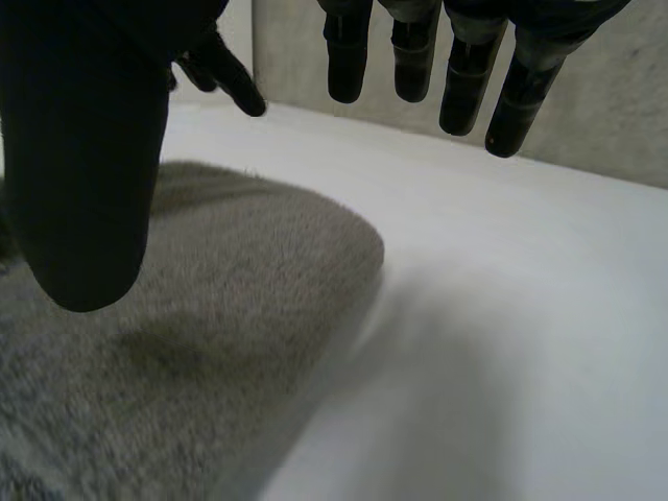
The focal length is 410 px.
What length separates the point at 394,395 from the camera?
7.25 inches

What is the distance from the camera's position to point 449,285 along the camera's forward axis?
10.58 inches

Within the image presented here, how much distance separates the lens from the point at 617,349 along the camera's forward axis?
0.733 ft

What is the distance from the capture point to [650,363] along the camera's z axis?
0.215 m

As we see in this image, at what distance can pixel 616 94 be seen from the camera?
1.725ft

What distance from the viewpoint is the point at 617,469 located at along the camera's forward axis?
0.159 metres

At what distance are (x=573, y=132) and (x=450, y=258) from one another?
15.90 inches

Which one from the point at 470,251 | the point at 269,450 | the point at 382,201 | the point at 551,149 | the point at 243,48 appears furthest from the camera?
the point at 243,48

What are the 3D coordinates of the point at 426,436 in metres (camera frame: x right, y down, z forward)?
(0.039, 0.077, 0.166)

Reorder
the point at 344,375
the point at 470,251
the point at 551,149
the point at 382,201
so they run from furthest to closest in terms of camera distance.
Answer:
the point at 551,149
the point at 382,201
the point at 470,251
the point at 344,375

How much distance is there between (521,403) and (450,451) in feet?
0.155

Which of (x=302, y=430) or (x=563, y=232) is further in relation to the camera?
(x=563, y=232)

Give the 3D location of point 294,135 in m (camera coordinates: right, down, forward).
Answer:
(-0.053, -0.168, 0.618)

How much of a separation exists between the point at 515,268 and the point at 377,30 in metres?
0.554

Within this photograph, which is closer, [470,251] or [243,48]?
[470,251]

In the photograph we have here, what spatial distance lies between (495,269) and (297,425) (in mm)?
190

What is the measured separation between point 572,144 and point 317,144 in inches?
14.11

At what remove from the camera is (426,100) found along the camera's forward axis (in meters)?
0.680

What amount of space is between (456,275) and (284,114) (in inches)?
23.06

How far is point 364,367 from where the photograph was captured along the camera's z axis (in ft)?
0.648

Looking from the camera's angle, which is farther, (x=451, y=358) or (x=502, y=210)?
(x=502, y=210)

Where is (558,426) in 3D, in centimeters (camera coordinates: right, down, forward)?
(9.8, 7.7, 17.5)

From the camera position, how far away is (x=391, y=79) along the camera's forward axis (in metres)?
0.705
